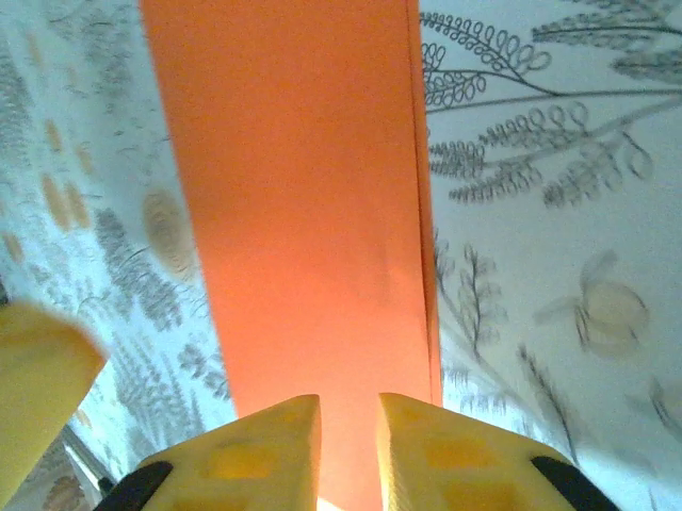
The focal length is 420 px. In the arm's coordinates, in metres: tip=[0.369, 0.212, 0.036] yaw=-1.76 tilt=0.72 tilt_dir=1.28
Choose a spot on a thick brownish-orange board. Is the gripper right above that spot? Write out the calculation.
Thick brownish-orange board: pixel (292, 96)
Going straight down, the gripper lands at: (406, 365)
Error right in the image ≈ -0.035 m
Error up in the image ≈ 0.067 m
Image right, in the arm's axes = (cos(yaw), sin(yaw)) = (cos(-1.76), sin(-1.76)) = (-0.188, -0.982)
Image up, in the arm's axes = (-sin(yaw), cos(yaw)) = (0.982, -0.188)
Move = error right · image right + error up · image up = -0.035 · (-0.188, -0.982) + 0.067 · (0.982, -0.188) = (0.072, 0.022) m
New position = tip + move = (0.369, 0.212) + (0.072, 0.022) = (0.441, 0.234) m
Distance to move = √(0.072² + 0.022²) = 0.075 m
Lined up (within 0.02 m)? 0.075 ≥ 0.02, so no
